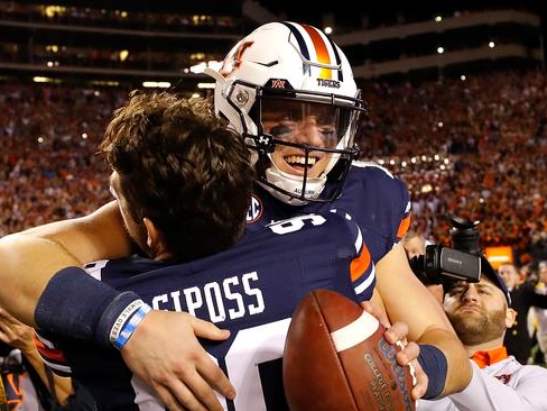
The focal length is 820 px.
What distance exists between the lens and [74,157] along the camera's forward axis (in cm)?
2736

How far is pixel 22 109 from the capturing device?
2979cm

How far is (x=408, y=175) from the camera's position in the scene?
2751 cm

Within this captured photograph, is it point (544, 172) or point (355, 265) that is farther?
point (544, 172)

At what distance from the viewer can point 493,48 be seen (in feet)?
154

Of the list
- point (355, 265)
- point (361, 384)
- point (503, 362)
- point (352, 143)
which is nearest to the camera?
point (361, 384)

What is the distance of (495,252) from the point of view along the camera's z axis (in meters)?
13.8

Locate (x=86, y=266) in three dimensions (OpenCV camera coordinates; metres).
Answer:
(-0.39, 0.13, 1.73)

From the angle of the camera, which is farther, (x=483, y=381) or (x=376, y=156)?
(x=376, y=156)

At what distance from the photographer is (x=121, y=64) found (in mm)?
40173

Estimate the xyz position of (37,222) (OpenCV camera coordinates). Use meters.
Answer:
(-5.94, 0.44, 20.55)

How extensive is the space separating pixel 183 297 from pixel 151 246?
151 millimetres

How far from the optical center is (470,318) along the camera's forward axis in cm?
337

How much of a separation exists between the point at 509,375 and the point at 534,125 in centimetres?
2536

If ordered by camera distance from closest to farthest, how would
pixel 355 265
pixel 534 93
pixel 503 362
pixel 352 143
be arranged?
1. pixel 355 265
2. pixel 352 143
3. pixel 503 362
4. pixel 534 93

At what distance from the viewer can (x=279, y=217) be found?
2241mm

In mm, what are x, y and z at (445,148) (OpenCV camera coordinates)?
(6116, -2013, 29236)

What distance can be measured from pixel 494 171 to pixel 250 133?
23.0m

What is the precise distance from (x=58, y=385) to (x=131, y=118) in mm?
1557

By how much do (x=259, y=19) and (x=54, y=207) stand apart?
82.5ft

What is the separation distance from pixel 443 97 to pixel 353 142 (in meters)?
33.4

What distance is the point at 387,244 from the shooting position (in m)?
2.21
